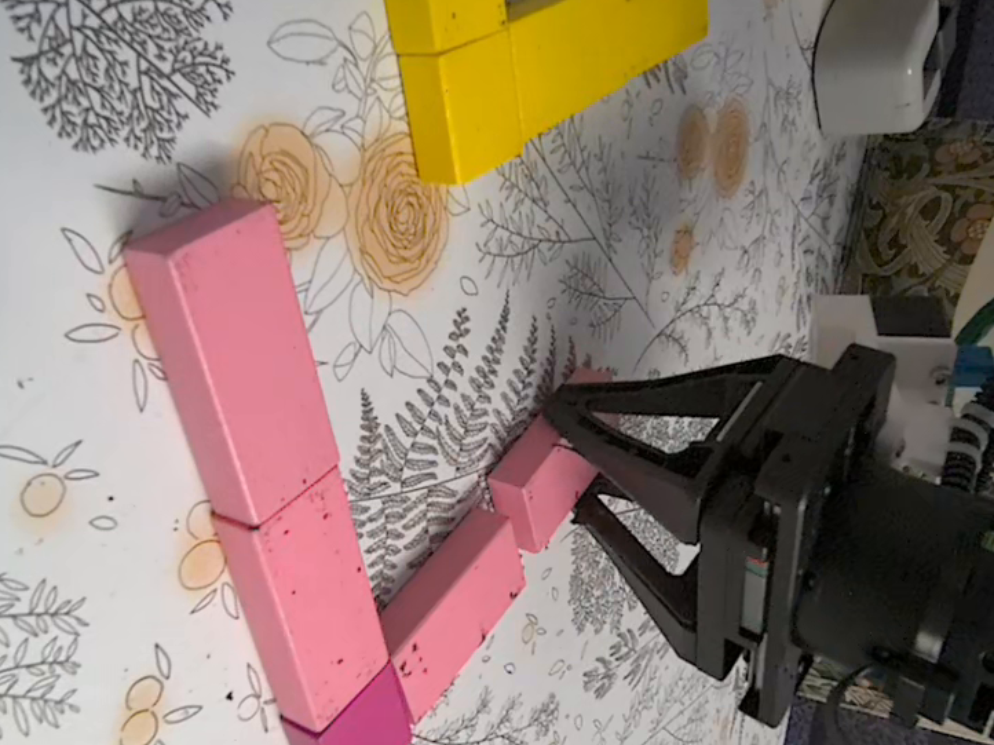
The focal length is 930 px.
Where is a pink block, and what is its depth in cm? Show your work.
Pixel: (212, 266)
Edges: (192, 218), (291, 500)
Apparent span = sqrt((291 - 192)**2 + (500 - 218)**2) = 299 px
Real span ~ 6.1 cm
Depth = focal length * real span / apparent span = 930 * 6.1 / 299 = 19.0 cm
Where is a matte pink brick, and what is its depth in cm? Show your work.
Pixel: (452, 605)
Edges: (398, 672), (510, 528)
Apparent span = sqrt((510 - 398)**2 + (672 - 528)**2) = 182 px
Real span ~ 5.6 cm
Depth = focal length * real span / apparent span = 930 * 5.6 / 182 = 28.6 cm
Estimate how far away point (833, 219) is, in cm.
53.4
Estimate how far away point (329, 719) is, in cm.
23.8
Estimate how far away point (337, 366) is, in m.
0.237
